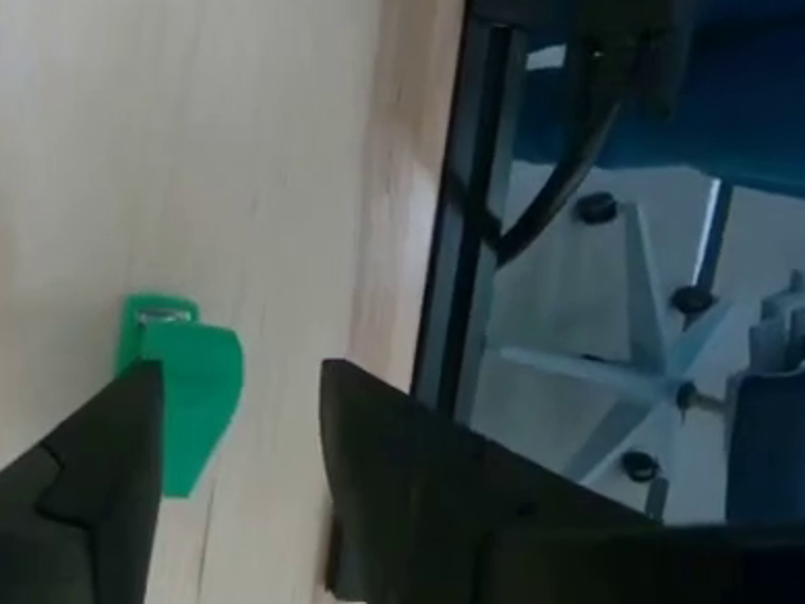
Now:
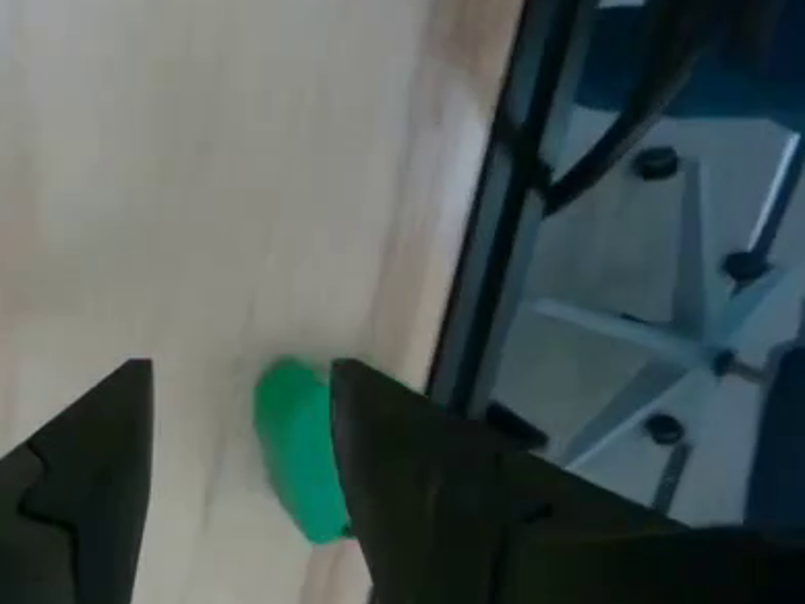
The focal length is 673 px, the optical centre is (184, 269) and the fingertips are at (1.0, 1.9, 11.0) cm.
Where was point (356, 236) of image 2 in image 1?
[325, 294]
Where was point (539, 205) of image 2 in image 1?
[492, 257]
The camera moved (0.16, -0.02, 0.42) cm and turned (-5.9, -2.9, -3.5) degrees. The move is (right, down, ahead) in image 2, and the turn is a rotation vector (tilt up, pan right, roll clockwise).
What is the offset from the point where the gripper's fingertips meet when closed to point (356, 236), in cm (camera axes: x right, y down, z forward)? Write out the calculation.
In image 1: (325, 294)
Lens distortion: small
Corrected for the turn = (325, 294) rotated by (5.9, 2.9, 3.5) degrees = (361, 234)
Shift in x = 361 - 356 = 5 px, too small to triangulate
Estimated depth ≈ 14.7 cm
Right of the camera = (x - centre x) × depth / focal length = (356 - 184) × 14.7 / 673 = 3.8 cm
Down from the camera = (y - centre y) × depth / focal length = (236 - 269) × 14.7 / 673 = -0.7 cm
Offset = (right, down, depth) - fingertips = (3.8, -0.7, 14.7) - (1.0, 1.9, 11.0) = (2.8, -2.6, 3.7) cm
Would closing now pinch that exact spot? no
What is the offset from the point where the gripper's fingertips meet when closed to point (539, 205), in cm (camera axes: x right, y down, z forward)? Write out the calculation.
In image 1: (492, 257)
Lens distortion: small
Corrected for the turn = (492, 257) rotated by (5.9, 2.9, 3.5) degrees = (538, 207)
Shift in y = 207 - 205 = 2 px, too small to triangulate
Estimated depth ≈ 16.1 cm
Right of the camera = (x - centre x) × depth / focal length = (539 - 184) × 16.1 / 673 = 8.5 cm
Down from the camera = (y - centre y) × depth / focal length = (205 - 269) × 16.1 / 673 = -1.5 cm
Offset = (right, down, depth) - fingertips = (8.5, -1.5, 16.1) - (1.0, 1.9, 11.0) = (7.5, -3.4, 5.1) cm
Would closing now pinch that exact spot? no
